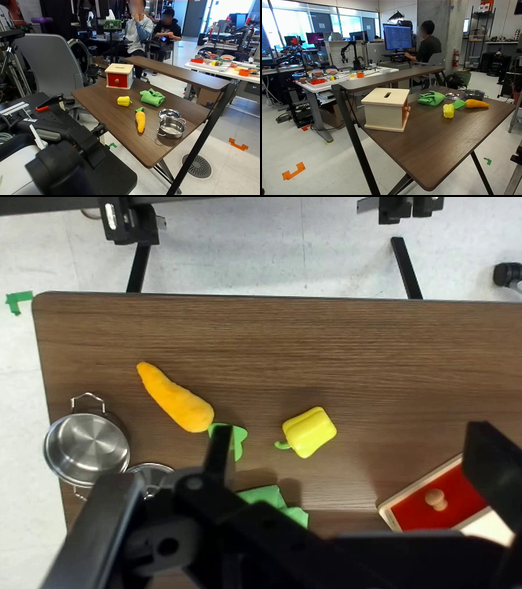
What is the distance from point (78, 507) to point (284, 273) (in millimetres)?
800

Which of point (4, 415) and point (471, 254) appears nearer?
point (471, 254)

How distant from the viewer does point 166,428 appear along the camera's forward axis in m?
0.538

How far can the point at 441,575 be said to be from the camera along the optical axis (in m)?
0.082

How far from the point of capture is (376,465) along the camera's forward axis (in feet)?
1.822

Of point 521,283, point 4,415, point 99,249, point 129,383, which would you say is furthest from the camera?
point 4,415

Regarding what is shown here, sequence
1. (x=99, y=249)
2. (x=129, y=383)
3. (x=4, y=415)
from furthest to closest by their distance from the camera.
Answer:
1. (x=4, y=415)
2. (x=99, y=249)
3. (x=129, y=383)

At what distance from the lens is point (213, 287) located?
3.817 feet

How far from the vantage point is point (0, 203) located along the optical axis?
40.1cm

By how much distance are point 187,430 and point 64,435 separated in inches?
6.17

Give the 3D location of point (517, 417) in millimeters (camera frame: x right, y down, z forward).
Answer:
(330, 32, 529)

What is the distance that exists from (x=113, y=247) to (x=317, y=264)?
55.6 centimetres

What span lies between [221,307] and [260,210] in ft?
2.307

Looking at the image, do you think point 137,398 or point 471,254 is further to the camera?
point 471,254

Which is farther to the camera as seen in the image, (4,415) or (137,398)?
(4,415)

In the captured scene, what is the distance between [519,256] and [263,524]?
4.248 ft

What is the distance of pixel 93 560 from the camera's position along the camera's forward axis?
0.285 ft

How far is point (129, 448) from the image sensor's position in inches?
21.03

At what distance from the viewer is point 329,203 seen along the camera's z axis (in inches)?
42.49

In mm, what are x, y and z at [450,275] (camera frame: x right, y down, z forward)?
(516, -318, 1130)

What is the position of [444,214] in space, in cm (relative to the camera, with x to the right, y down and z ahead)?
(47.4, -45.9, 107.5)

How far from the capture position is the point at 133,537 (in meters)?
0.101

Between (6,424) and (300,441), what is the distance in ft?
3.984
